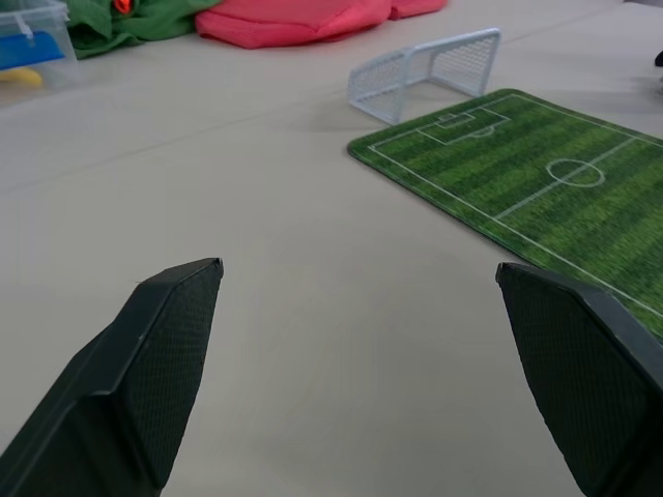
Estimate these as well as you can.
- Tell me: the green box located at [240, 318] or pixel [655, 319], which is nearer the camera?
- No green box in this image
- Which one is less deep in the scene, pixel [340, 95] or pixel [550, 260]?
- Pixel [550, 260]
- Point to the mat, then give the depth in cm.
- [539, 187], 24.2 cm
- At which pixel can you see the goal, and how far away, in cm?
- [426, 72], 39.3 cm
